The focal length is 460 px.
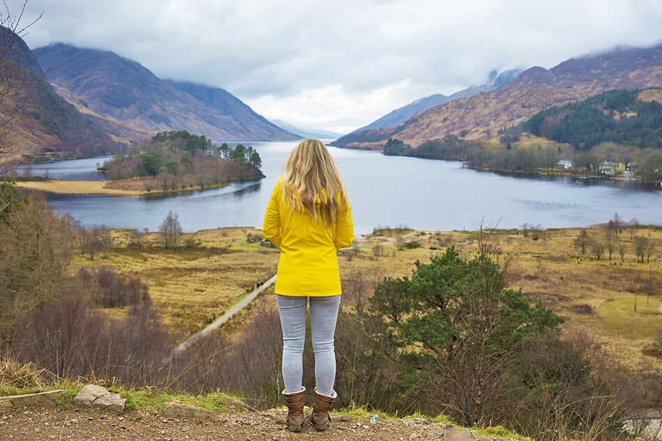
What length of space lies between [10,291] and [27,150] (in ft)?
45.7

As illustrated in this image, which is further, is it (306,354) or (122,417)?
(306,354)

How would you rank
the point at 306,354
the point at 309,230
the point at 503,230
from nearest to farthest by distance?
1. the point at 309,230
2. the point at 306,354
3. the point at 503,230

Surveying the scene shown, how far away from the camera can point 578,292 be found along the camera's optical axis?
3117cm

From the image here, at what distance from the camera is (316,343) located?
315cm

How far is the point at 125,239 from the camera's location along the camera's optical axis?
48000mm

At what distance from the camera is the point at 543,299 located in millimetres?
29562

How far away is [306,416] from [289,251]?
1251 millimetres

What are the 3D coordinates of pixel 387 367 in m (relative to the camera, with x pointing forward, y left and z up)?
(10.31, -1.28, -3.31)

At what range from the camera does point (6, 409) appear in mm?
3016

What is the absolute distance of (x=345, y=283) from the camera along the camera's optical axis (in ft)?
71.9

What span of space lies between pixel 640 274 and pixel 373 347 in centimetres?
3455

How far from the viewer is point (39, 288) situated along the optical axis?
1714cm

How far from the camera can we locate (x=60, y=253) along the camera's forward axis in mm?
21125

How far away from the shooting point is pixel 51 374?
3.56 m

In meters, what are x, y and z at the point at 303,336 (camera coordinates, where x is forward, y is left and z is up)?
(3.20, 0.19, -0.81)

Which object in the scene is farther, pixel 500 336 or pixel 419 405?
pixel 500 336

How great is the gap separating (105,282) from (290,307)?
27481 mm

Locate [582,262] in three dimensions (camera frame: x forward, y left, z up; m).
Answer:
(40.66, -22.32, -3.78)

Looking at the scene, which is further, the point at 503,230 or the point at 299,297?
the point at 503,230

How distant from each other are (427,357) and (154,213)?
2362 inches

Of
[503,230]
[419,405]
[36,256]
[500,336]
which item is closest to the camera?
[419,405]

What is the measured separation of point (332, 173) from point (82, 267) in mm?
31512
